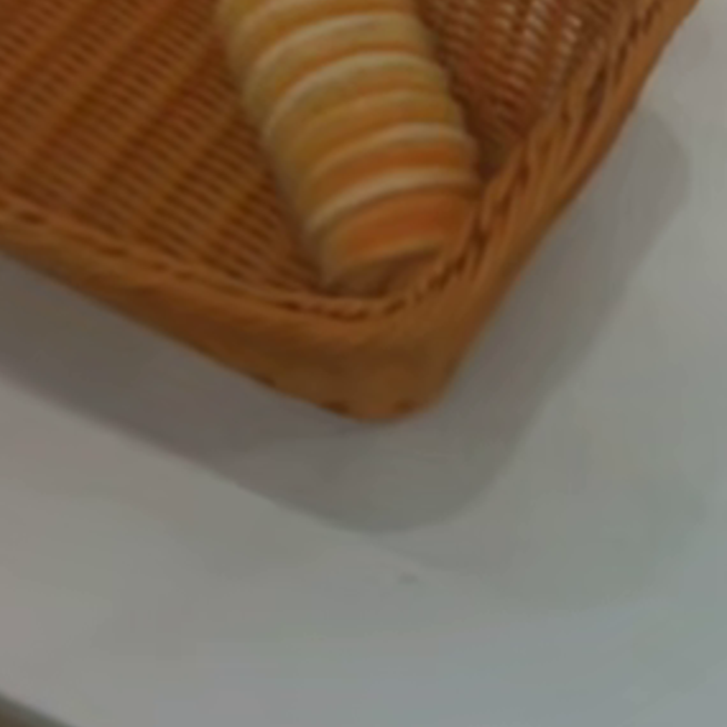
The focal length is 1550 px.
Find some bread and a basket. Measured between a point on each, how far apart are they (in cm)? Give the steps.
Bread: pixel (345, 108), depth ≈ 47.7 cm
Basket: pixel (167, 184), depth ≈ 52.3 cm
Offset across the image ≈ 6.8 cm
Depth offset = 52.3 - 47.7 = 4.6 cm
Distance = √(offset across the image² + depth offset²) = √(6.8² + 4.6²) = 8.2 cm
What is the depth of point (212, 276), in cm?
40.8
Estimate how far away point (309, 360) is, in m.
0.41
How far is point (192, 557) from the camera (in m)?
0.47
